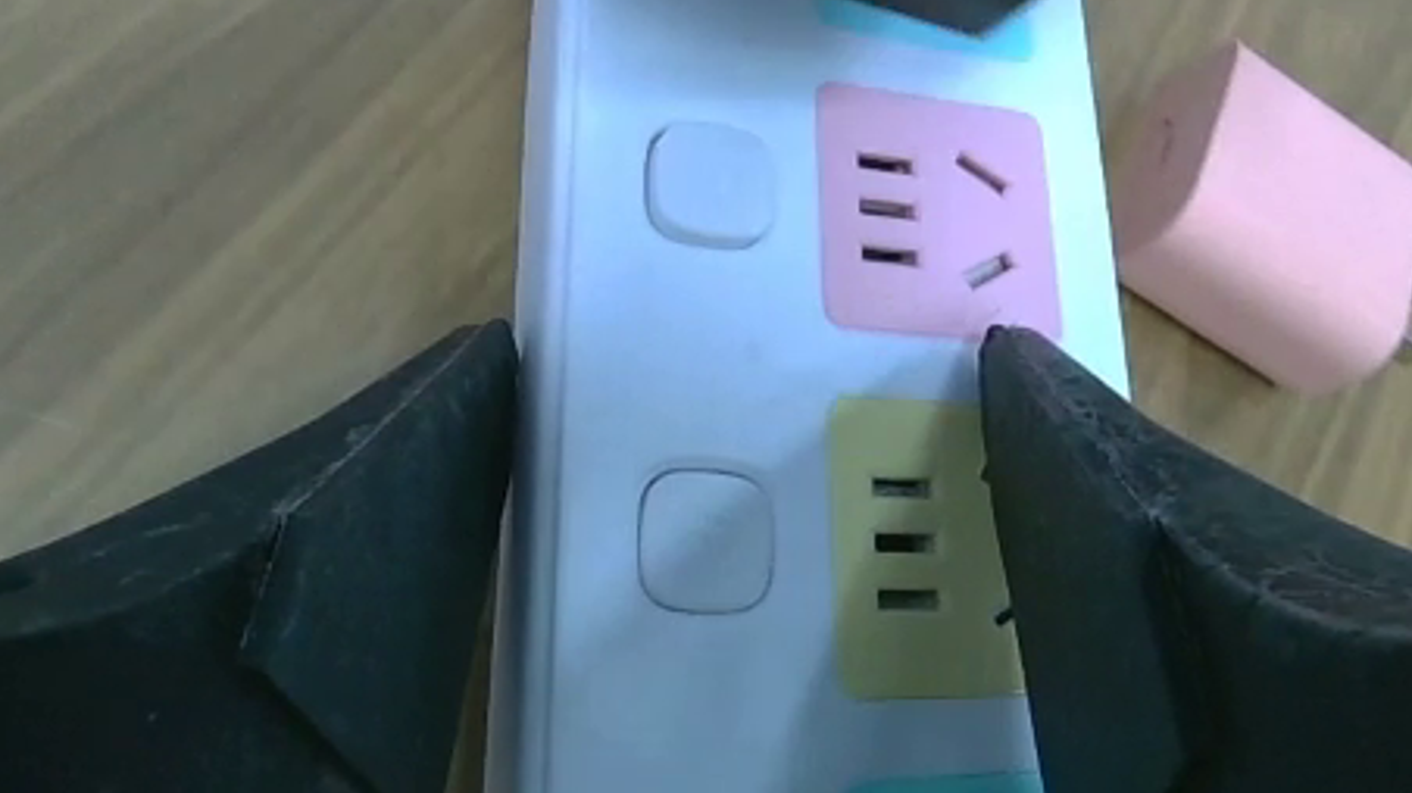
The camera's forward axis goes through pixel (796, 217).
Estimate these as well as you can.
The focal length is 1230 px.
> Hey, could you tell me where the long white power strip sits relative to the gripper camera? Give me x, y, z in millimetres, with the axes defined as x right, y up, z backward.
(-3, -53, -128)
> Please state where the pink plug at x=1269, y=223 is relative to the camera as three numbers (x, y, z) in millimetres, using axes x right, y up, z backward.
(72, -1, -184)
